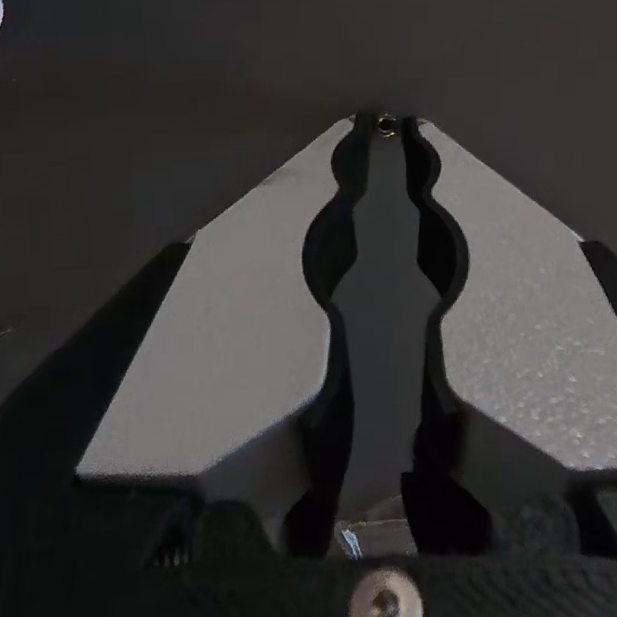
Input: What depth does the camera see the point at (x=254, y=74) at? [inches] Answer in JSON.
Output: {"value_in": 6}
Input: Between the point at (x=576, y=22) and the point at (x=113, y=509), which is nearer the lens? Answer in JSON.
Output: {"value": "point at (x=113, y=509)"}
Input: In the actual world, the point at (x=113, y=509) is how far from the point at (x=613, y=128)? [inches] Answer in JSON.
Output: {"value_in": 5}
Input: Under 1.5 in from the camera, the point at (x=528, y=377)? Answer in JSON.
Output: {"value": false}
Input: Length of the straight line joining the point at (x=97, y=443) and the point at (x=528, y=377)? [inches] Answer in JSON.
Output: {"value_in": 2}
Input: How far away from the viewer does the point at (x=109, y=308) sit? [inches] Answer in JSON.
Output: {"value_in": 4}
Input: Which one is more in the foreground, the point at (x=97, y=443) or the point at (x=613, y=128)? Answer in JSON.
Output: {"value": "point at (x=97, y=443)"}
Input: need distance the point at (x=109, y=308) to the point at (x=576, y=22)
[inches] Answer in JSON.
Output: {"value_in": 5}
